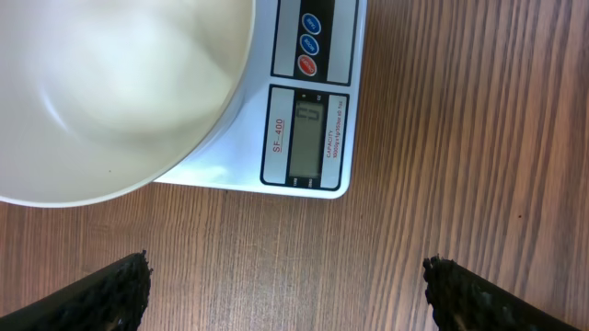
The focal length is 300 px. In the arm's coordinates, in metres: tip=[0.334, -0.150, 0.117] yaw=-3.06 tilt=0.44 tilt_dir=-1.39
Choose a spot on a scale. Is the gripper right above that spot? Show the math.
Scale: pixel (308, 138)
Spot straight below the gripper: (302, 209)
Gap right in the image ~ 0.004 m
Gap up in the image ~ 0.052 m
Image right, in the arm's axes = (cos(yaw), sin(yaw)) = (cos(-3.06), sin(-3.06)) = (-0.997, -0.082)
Image up, in the arm's axes = (-sin(yaw), cos(yaw)) = (0.082, -0.997)
Move = gap right * image right + gap up * image up = 0.004 * (-0.997, -0.082) + 0.052 * (0.082, -0.997) = (0.000, -0.052) m
Goal = tip + move = (0.334, -0.150) + (0.000, -0.052) = (0.334, -0.202) m
Distance to move = sqrt(0.000**2 + (-0.052)**2) = 0.052 m
Lined up (within 0.02 m)? 0.052 >= 0.02, so no
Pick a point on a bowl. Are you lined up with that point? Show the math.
Bowl: pixel (111, 83)
Spot straight below the gripper: (302, 209)
Gap right in the image ~ -0.119 m
Gap up in the image ~ 0.084 m
Image right, in the arm's axes = (cos(yaw), sin(yaw)) = (cos(-3.06), sin(-3.06)) = (-0.997, -0.082)
Image up, in the arm's axes = (-sin(yaw), cos(yaw)) = (0.082, -0.997)
Move = gap right * image right + gap up * image up = -0.119 * (-0.997, -0.082) + 0.084 * (0.082, -0.997) = (0.126, -0.074) m
Goal = tip + move = (0.334, -0.150) + (0.126, -0.074) = (0.460, -0.224) m
Distance to move = sqrt(0.126**2 + (-0.074)**2) = 0.146 m
Lined up (within 0.02 m)? 0.146 >= 0.02, so no
